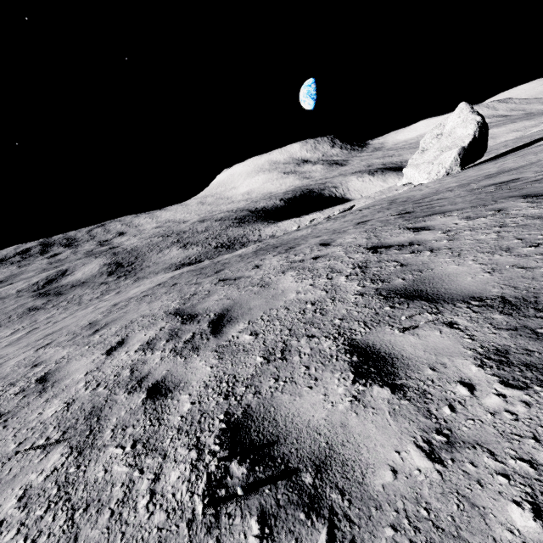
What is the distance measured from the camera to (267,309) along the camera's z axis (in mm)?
3781

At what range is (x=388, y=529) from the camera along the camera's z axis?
108cm

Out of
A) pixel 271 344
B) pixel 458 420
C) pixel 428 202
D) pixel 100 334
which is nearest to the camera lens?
pixel 458 420

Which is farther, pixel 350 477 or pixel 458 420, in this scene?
pixel 458 420

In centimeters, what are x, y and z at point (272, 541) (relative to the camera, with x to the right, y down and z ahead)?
(1, 116, 116)

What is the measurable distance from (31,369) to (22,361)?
61.4 inches

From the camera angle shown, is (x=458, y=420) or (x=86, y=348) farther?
(x=86, y=348)

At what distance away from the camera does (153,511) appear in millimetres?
1451

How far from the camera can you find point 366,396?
176cm

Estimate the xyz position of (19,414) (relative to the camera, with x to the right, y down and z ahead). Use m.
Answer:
(-2.96, 1.68, 3.19)

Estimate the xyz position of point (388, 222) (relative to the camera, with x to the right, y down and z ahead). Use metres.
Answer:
(2.99, -1.25, 6.97)

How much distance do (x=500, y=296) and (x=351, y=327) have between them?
50.2 inches

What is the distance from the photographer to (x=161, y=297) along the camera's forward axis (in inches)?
314

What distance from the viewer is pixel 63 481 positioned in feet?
6.16

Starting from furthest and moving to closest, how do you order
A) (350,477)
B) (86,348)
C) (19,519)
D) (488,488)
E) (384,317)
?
(86,348), (384,317), (19,519), (350,477), (488,488)

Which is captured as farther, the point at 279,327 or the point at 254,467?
the point at 279,327

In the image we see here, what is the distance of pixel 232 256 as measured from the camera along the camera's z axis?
15.8 meters

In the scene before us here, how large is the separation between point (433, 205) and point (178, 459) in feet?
28.6

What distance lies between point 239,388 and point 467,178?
50.9 ft

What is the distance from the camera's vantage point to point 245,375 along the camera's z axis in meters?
2.39

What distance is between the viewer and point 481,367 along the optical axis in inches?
66.8

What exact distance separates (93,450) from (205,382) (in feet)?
3.07

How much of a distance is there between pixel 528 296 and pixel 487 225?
2541mm
